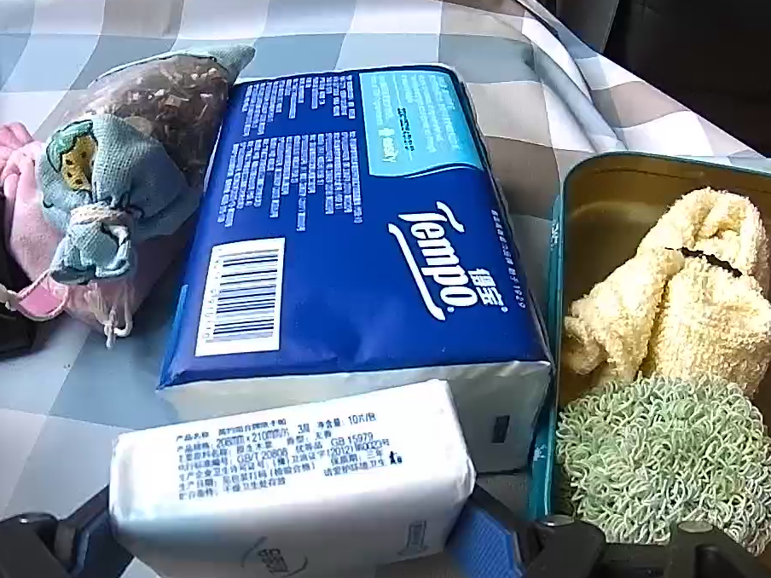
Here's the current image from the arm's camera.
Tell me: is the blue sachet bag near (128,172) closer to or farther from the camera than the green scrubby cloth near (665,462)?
farther
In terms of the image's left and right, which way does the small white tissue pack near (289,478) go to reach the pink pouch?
left
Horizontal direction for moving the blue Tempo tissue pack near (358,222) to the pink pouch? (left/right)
left
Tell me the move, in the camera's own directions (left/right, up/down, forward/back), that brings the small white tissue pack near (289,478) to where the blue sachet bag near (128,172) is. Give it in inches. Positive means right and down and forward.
-2.1, -3.0, 3.3
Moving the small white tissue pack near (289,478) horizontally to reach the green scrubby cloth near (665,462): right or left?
right
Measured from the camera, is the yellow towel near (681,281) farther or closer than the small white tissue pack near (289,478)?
farther
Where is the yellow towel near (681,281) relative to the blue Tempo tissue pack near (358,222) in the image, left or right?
right
